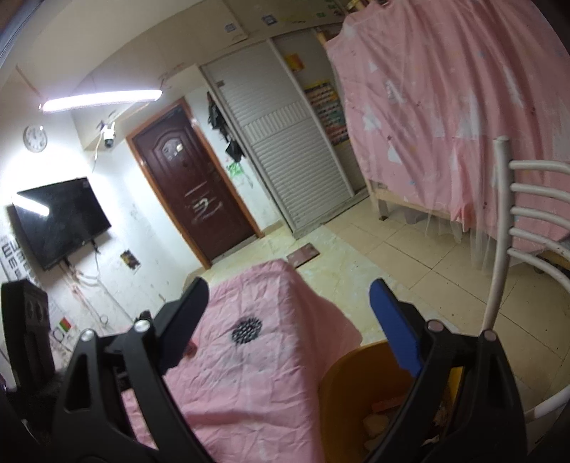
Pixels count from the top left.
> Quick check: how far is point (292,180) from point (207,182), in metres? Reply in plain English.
The 3D distance between point (292,180) and point (207,182) comes to 1.15 metres.
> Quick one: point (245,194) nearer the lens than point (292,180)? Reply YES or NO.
NO
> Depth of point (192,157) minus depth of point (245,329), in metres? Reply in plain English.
The offset in depth of point (192,157) relative to point (245,329) is 2.15 metres.
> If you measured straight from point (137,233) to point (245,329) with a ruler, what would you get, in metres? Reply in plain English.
Point (137,233) and point (245,329) are 2.35 metres apart.
